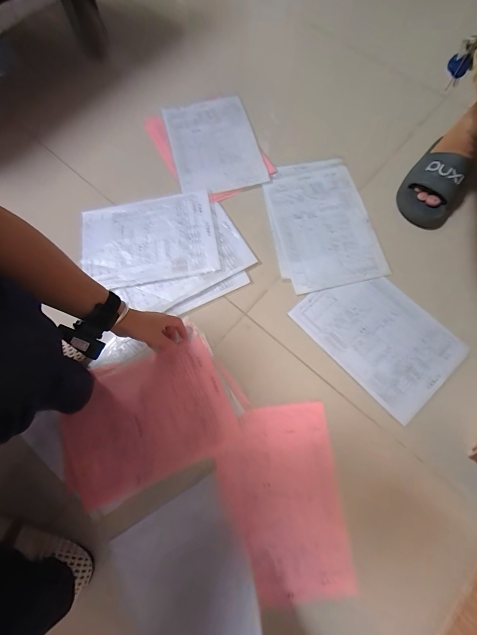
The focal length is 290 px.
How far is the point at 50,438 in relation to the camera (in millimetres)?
526

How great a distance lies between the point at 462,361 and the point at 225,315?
46.6 cm

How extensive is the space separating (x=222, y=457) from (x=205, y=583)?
0.551 ft

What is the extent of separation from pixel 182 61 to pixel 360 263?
3.889ft

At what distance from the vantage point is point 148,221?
0.660m

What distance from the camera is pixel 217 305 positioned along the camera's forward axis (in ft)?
1.995

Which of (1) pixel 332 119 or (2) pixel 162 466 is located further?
(1) pixel 332 119

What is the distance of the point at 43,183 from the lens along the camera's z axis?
0.708 meters

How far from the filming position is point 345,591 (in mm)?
457

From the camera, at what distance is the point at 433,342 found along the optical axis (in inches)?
22.50

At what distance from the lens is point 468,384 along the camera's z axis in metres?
0.550

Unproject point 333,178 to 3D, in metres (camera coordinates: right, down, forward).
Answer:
(0.222, -0.324, 0.684)

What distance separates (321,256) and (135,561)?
64.9 cm

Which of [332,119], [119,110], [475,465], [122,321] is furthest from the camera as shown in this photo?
[332,119]

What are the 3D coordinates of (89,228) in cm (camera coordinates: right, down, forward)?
(-33.8, -20.2, 66.4)

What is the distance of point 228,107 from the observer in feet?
2.475

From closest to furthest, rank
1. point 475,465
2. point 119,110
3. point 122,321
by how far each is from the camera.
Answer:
point 122,321 → point 475,465 → point 119,110

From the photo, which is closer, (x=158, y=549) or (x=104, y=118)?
(x=158, y=549)

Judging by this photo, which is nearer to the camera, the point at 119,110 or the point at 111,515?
the point at 111,515

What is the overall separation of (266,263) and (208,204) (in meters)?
0.195

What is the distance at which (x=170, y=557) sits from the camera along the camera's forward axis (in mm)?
463

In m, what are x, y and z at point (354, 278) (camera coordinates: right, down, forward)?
(0.244, -0.083, 0.618)

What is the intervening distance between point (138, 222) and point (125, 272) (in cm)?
12.3
